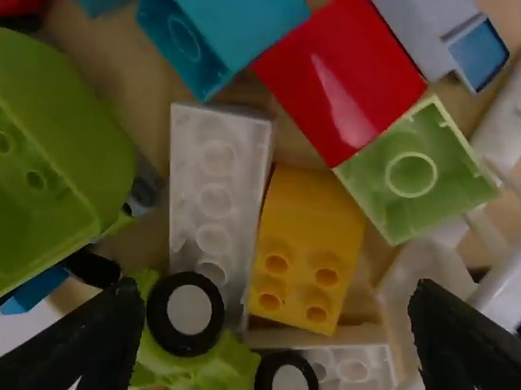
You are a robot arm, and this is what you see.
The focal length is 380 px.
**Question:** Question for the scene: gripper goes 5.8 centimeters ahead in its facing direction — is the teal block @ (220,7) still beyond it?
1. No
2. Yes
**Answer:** 1. No

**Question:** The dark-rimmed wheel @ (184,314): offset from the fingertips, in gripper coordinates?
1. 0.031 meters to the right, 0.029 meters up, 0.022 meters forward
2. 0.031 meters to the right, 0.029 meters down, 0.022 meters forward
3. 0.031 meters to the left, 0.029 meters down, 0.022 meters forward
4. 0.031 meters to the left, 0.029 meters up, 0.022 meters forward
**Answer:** 3. 0.031 meters to the left, 0.029 meters down, 0.022 meters forward

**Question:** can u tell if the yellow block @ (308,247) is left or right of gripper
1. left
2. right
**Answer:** 2. right

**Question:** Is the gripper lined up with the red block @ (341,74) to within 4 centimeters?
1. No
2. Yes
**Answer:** 1. No

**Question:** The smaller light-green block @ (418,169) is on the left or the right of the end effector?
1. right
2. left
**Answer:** 1. right

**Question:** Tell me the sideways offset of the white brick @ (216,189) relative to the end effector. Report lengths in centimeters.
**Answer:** 1.9 centimeters to the left

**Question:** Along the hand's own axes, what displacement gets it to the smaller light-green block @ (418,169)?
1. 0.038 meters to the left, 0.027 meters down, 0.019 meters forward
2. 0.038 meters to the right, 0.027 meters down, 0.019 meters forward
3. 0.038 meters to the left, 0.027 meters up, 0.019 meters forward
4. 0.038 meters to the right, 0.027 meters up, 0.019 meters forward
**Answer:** 4. 0.038 meters to the right, 0.027 meters up, 0.019 meters forward

